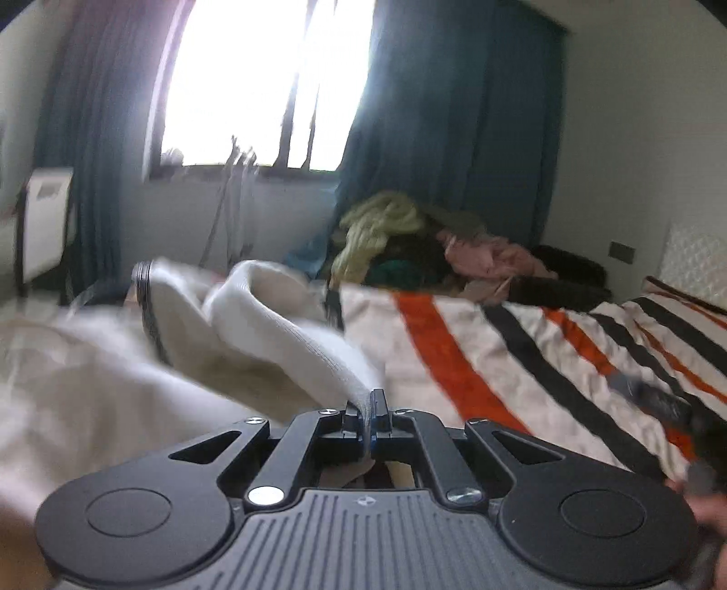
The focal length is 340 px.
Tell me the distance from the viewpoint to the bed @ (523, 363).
Estimated at 0.59 m.
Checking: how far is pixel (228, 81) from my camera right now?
Close to 1.54 m.
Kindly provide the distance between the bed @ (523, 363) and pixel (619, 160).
Roughly 1.65 m in a straight line.
